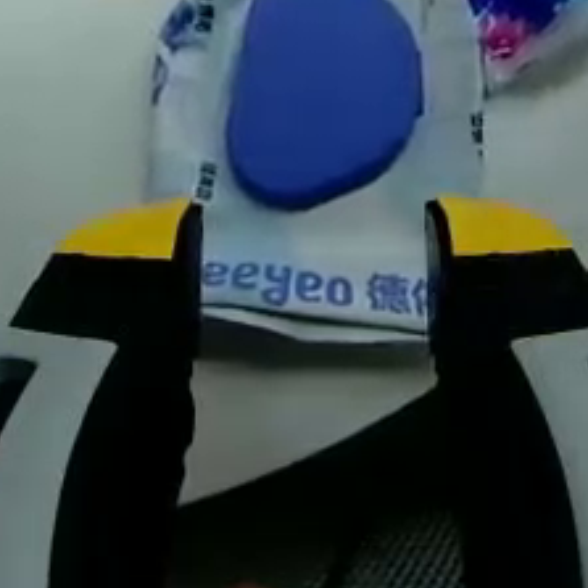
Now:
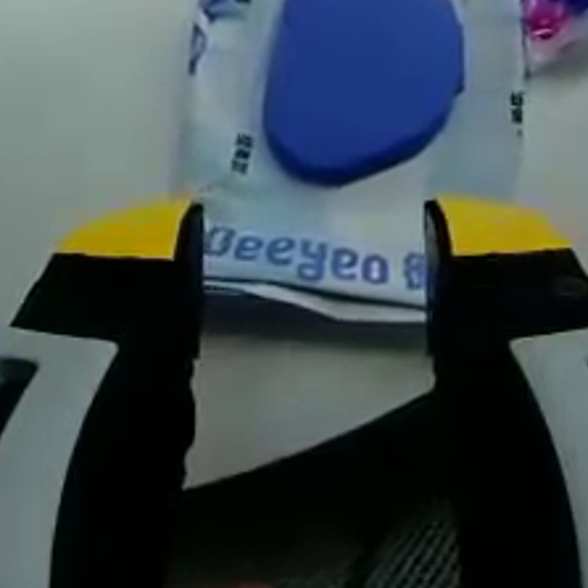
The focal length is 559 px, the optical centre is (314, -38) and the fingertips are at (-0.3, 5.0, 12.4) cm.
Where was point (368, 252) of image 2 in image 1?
[332, 275]
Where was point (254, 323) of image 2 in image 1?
[221, 346]
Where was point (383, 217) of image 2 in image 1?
[345, 240]
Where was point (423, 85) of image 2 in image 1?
[382, 108]
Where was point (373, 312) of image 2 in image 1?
[337, 333]
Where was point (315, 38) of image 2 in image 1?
[275, 64]
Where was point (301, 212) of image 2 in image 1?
[265, 237]
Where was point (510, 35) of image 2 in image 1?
[469, 56]
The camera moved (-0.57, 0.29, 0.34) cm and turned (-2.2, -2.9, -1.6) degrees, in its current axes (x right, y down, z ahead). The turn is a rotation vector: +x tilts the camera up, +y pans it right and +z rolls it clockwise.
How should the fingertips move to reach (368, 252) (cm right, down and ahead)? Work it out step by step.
In image 1: (332, 275)
Lens distortion: too large to triangulate
Depth ≈ 15.2 cm
Right of the camera ≈ 1.6 cm
Down from the camera ≈ 8.8 cm
From the fingertips = (right, down, depth) - fingertips = (1.6, 8.8, 15.2) - (-0.3, 5.0, 12.4) = (1.9, 3.8, 2.8) cm
Would the fingertips close on that exact spot? no
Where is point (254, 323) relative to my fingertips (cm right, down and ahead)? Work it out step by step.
In image 1: (221, 346)
Lens distortion: too large to triangulate
Depth ≈ 14.7 cm
Right of the camera ≈ -1.9 cm
Down from the camera ≈ 11.2 cm
From the fingertips = (right, down, depth) - fingertips = (-1.9, 11.2, 14.7) - (-0.3, 5.0, 12.4) = (-1.6, 6.2, 2.3) cm
Would the fingertips close on that exact spot? no
